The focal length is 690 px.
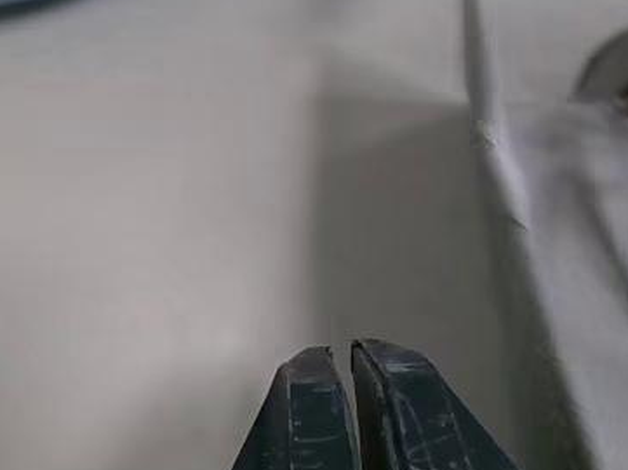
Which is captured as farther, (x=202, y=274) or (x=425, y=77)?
(x=425, y=77)

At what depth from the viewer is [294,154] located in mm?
171

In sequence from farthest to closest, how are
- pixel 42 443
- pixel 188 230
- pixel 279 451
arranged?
pixel 188 230
pixel 42 443
pixel 279 451

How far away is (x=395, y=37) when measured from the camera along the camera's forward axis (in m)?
0.199

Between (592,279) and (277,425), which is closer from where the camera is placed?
(277,425)

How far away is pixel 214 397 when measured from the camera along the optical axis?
5.10 inches

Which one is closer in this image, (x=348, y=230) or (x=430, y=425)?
(x=430, y=425)

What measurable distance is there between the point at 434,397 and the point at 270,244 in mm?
82

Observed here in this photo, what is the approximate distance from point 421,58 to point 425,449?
0.145 metres

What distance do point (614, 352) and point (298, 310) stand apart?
61 mm

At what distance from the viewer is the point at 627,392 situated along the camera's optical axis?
12.4 cm

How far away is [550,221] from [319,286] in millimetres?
53

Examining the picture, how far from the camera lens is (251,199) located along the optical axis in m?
0.161

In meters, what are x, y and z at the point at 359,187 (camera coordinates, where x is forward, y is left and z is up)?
(0.166, -0.010, 0.011)

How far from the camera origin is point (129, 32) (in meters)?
0.196

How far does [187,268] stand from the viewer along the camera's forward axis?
0.148m

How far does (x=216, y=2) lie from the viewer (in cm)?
20.5

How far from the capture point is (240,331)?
0.139 meters

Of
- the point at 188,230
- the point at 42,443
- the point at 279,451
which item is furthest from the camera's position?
the point at 188,230

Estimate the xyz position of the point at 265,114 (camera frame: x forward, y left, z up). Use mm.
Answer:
(179, 13, 31)

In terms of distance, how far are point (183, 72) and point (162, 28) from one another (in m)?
0.019

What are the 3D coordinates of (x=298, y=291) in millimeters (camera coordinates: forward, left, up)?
(147, 4, -12)

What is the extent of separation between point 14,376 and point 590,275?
11.9cm
